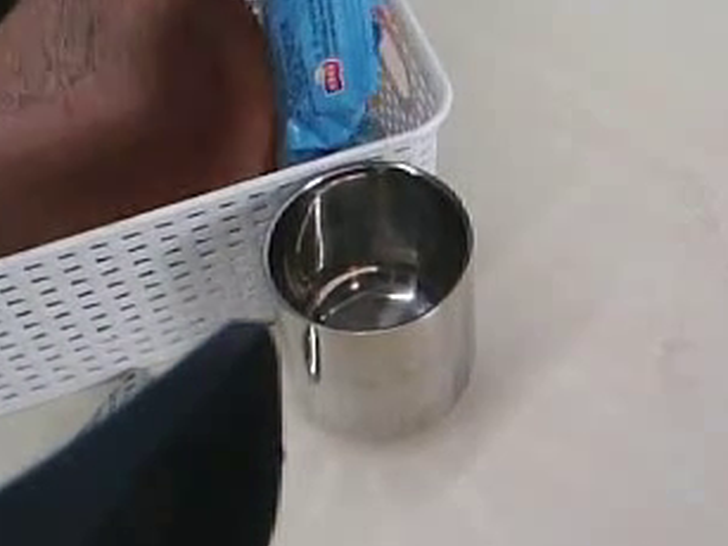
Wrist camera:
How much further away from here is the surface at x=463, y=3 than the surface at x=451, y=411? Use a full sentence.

Relative to the camera, the surface at x=463, y=3 is deeper than the surface at x=451, y=411 by 11.8 centimeters.

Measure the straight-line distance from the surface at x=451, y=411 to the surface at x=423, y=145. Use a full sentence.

A straight line from the surface at x=451, y=411 to the surface at x=423, y=145 would be 9.9 centimeters long.

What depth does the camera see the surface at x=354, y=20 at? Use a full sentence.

The estimated depth of the surface at x=354, y=20 from the camera is 41.4 centimeters.

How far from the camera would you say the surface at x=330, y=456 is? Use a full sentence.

From the viewpoint of this photo, the surface at x=330, y=456 is 43.2 centimeters away.

